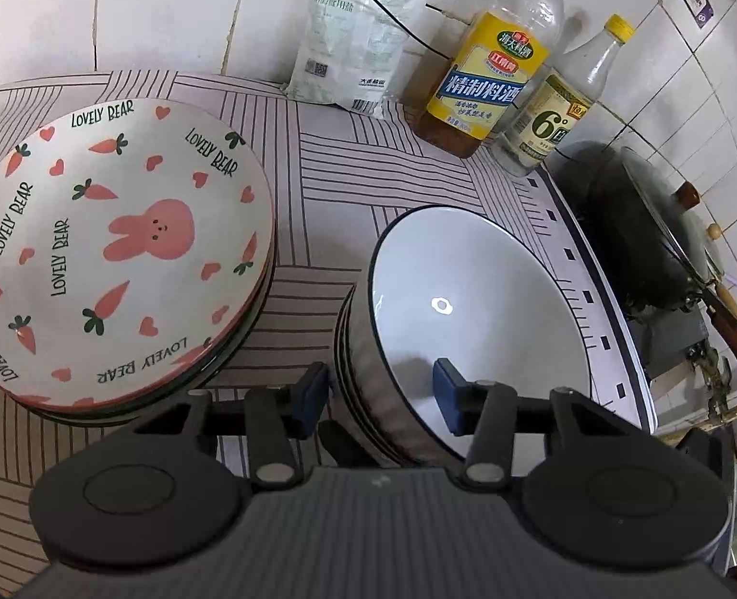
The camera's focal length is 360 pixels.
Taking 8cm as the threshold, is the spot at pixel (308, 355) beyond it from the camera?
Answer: Yes
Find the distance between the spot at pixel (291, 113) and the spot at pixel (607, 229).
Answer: 43.4cm
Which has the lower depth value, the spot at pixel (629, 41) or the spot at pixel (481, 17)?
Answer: The spot at pixel (481, 17)
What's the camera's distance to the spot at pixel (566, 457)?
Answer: 6.0cm
